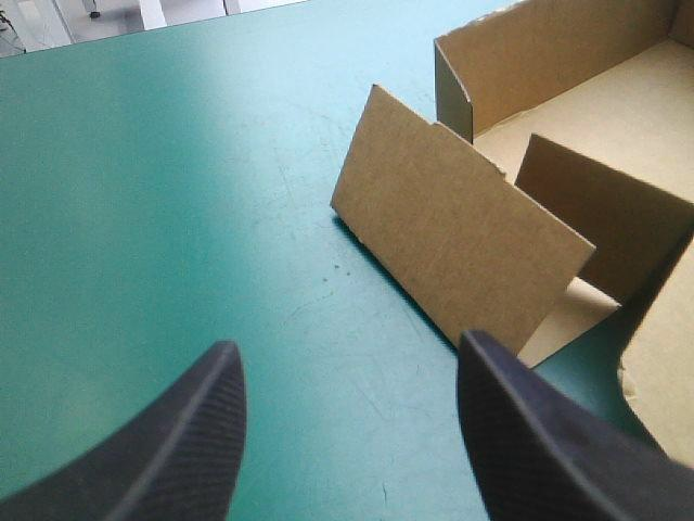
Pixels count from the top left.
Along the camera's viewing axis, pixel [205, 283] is 38.4 centimeters out.
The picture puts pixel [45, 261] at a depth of 40.9 centimeters.
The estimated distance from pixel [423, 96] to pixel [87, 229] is 32.7 centimeters.
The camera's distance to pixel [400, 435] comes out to 29.9 centimeters.
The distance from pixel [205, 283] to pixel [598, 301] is 26.5 centimeters.
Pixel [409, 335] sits 34.3 centimeters from the camera.
